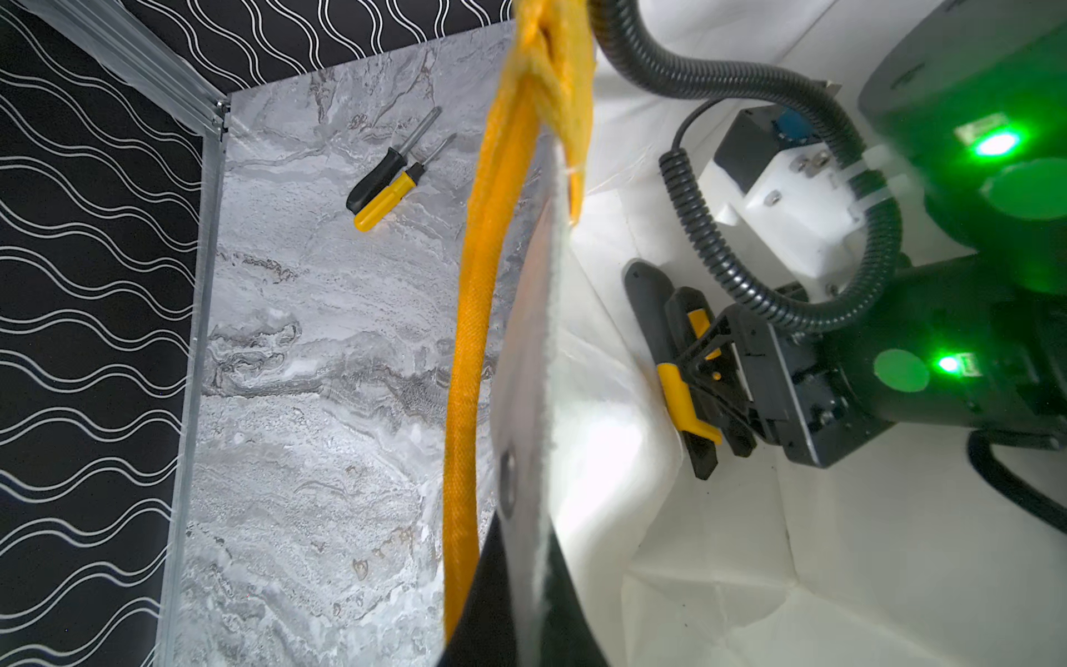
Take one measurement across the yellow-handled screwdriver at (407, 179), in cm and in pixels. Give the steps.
Physical size ≈ 14.0 cm
Edges: (356, 228), (455, 135)
Size in pixels = √((455 - 356)² + (228 - 135)²) = 136 px
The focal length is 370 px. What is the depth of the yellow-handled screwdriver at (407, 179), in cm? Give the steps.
Depth = focal length × physical size / size in pixels = 370 × 14.0 / 136 = 38.1 cm
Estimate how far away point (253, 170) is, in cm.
44.7
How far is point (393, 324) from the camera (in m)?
0.367
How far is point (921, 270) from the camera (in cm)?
13.9
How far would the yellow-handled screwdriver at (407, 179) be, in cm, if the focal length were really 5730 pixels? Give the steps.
Depth = focal length × physical size / size in pixels = 5730 × 14.0 / 136 = 589.9 cm
